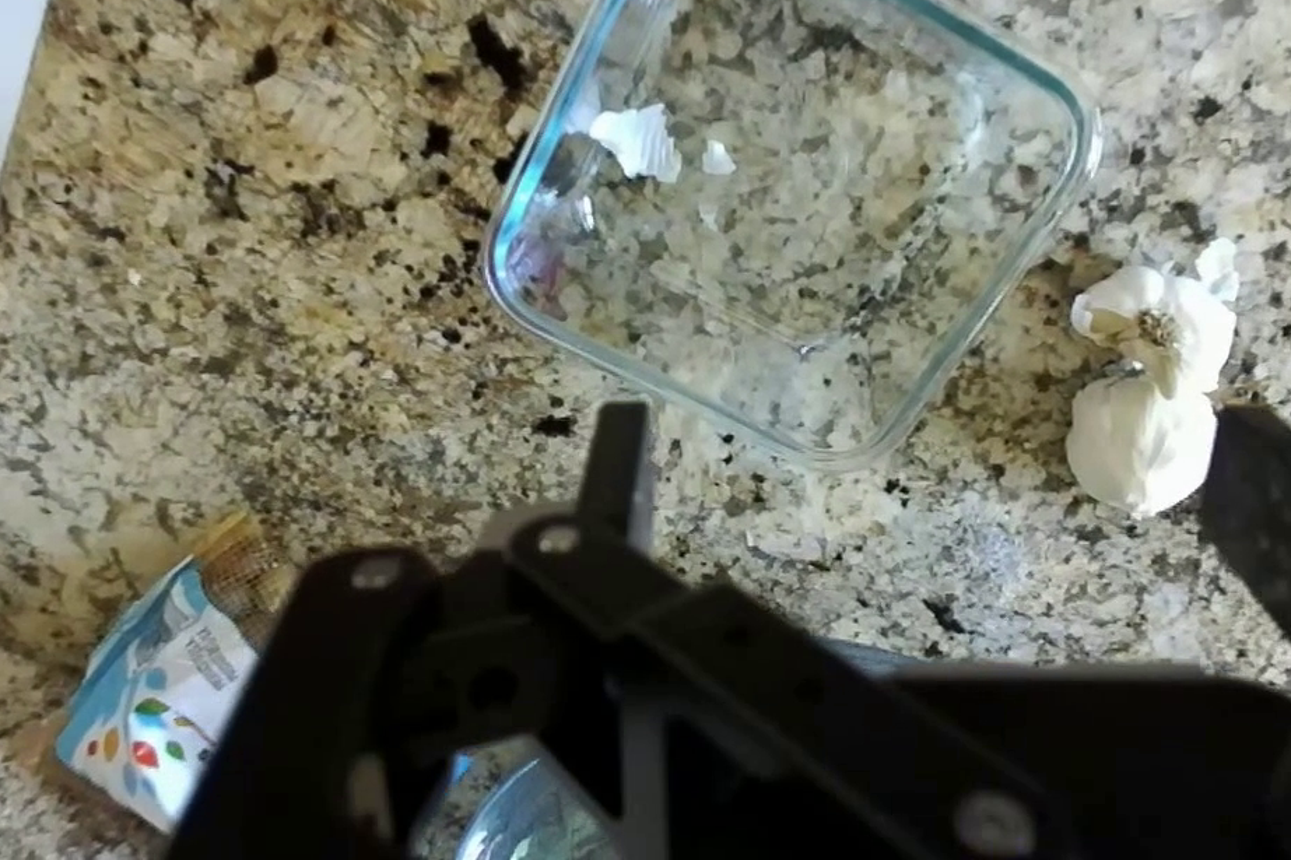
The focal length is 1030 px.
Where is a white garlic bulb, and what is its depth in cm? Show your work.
Position in the image: (1143, 435)
Edges: (1125, 508), (1151, 381)
Size in pixels = sqrt((1151 - 1125)**2 + (508 - 381)**2) = 130 px
Physical size ~ 5.1 cm
Depth = focal length * physical size / size in pixels = 1030 * 5.1 / 130 = 40.4 cm
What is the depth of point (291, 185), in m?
0.406
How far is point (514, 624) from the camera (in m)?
0.113
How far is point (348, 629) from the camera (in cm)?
9.8
